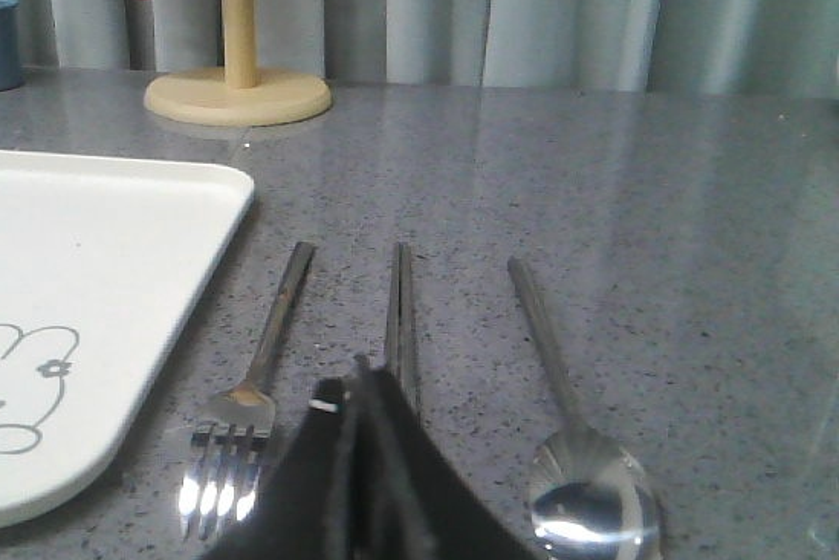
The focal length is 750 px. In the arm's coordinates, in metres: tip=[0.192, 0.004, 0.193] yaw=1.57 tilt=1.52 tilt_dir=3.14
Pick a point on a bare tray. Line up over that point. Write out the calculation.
Bare tray: at (29, 291)
Spot straight below the gripper: below the picture
Error right in the picture: about -0.143 m
Error up in the picture: about 0.194 m
Picture right, in the arm's axes = (cos(yaw), sin(yaw)) = (cos(1.57), sin(1.57)) = (0.001, 1.000)
Picture up, in the arm's axes = (-sin(yaw), cos(yaw)) = (-1.000, 0.001)
Move = error right * picture right + error up * picture up = -0.143 * (0.001, 1.000) + 0.194 * (-1.000, 0.001) = (-0.194, -0.143) m
New position = tip + move = (0.192, 0.004) + (-0.194, -0.143) = (-0.002, -0.139) m
Distance to move = sqrt((-0.194)^2 + (-0.143)^2) = 0.241 m
Lined up before moving (within 0.02 m)? 0.241 >= 0.02, so no
